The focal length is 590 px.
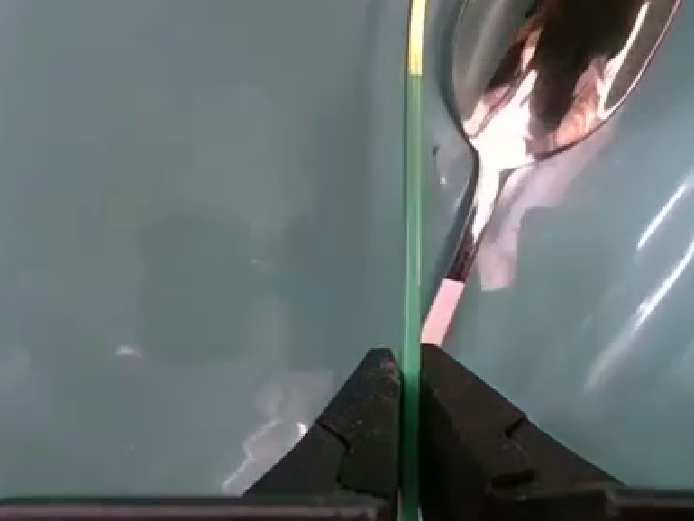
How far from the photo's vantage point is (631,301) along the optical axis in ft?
0.407

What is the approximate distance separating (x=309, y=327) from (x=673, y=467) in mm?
89

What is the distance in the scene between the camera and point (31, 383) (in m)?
0.131

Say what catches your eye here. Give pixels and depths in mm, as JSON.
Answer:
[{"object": "thin green strip", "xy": [413, 159], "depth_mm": 119}, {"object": "metal spoon", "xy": [565, 29], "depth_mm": 112}]

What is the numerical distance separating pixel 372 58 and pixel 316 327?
56 millimetres

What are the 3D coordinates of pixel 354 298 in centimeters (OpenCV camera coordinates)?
(0.1, 0.8, 12.5)

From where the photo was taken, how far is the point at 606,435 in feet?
0.429

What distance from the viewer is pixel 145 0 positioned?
114 millimetres

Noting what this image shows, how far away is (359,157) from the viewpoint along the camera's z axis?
0.119m

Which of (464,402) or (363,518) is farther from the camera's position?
(464,402)

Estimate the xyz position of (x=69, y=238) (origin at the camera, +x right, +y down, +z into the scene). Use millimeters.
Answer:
(-60, -5, 125)

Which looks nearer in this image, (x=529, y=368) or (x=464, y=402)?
(x=464, y=402)

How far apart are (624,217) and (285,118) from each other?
72 millimetres

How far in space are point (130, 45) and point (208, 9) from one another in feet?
0.057

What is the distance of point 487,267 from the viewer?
124mm

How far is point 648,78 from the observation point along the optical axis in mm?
115

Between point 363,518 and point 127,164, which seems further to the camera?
point 127,164

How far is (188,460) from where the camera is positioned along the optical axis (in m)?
0.134
